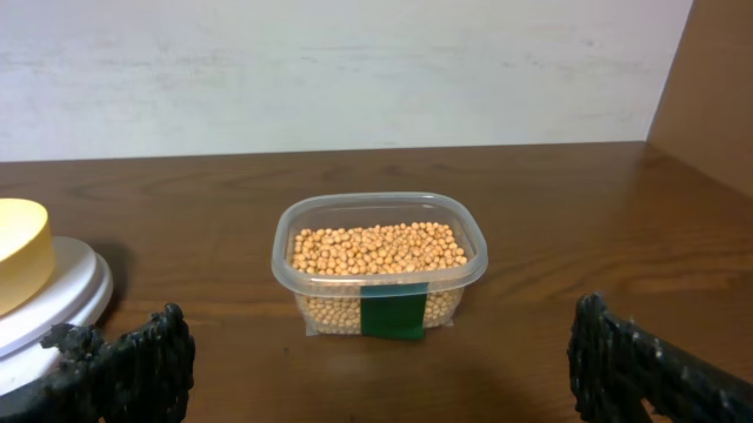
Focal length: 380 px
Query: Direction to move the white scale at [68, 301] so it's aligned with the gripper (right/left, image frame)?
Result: right
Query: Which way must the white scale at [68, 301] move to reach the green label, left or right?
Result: right
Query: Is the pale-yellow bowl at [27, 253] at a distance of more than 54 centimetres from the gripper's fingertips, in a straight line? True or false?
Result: false
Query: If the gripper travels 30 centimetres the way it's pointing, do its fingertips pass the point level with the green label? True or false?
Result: true
